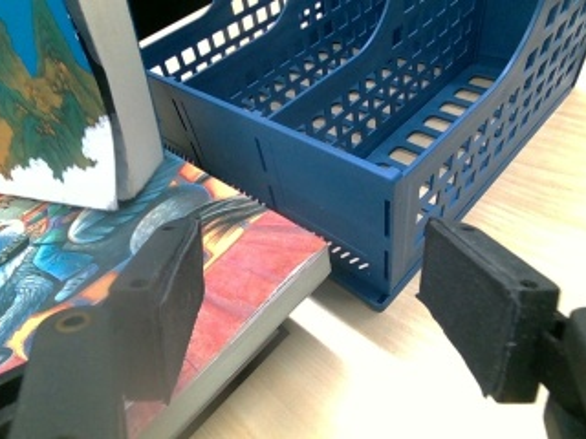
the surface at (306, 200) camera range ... 219 mm.
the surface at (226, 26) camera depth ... 352 mm.
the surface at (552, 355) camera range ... 68 mm.
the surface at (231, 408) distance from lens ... 201 mm.
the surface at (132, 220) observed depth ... 202 mm.
